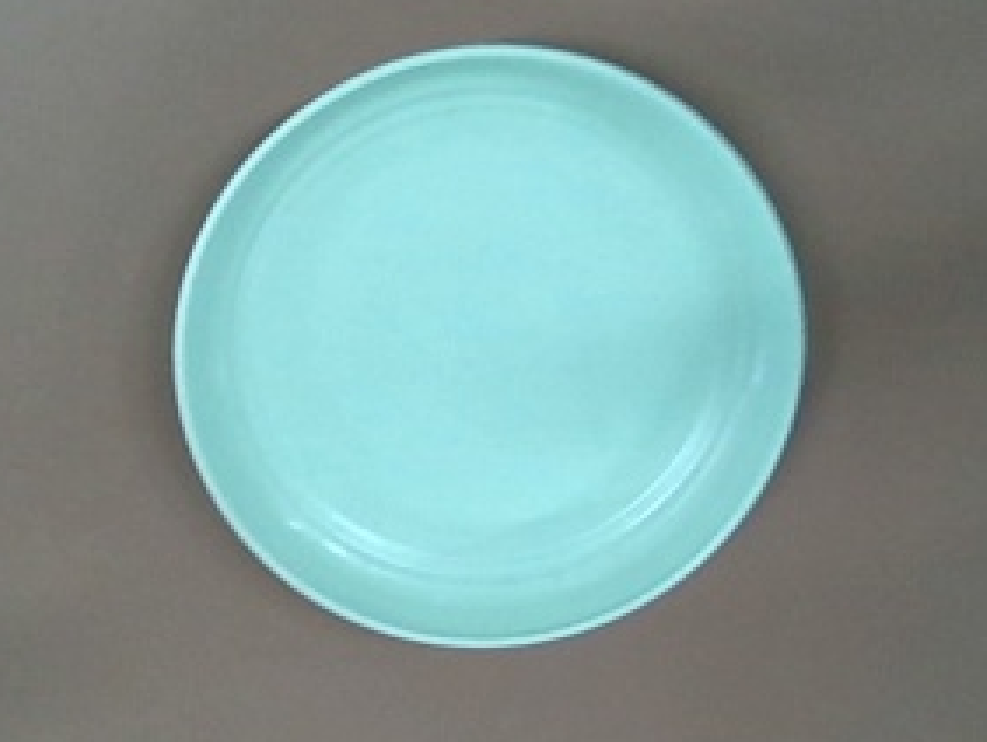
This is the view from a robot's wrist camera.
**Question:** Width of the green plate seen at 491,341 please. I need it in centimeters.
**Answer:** Close to 20.0 centimeters.

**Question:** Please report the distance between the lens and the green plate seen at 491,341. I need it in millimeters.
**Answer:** About 446 millimeters from the camera.

